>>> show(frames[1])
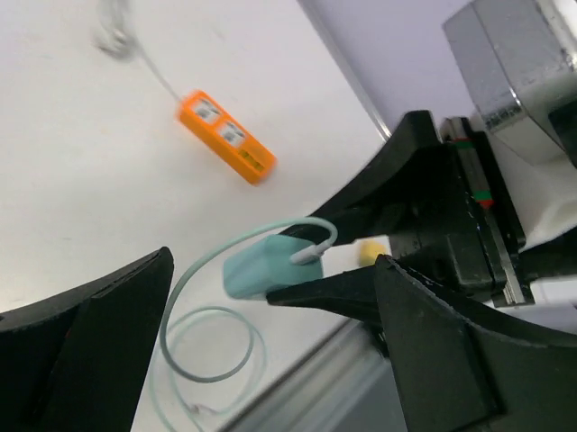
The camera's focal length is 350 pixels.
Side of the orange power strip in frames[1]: left.
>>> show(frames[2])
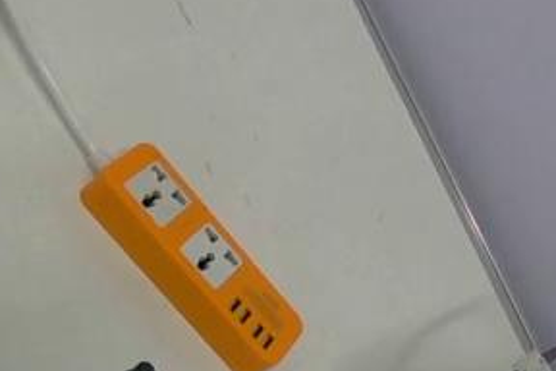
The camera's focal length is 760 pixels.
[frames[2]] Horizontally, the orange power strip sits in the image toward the left.
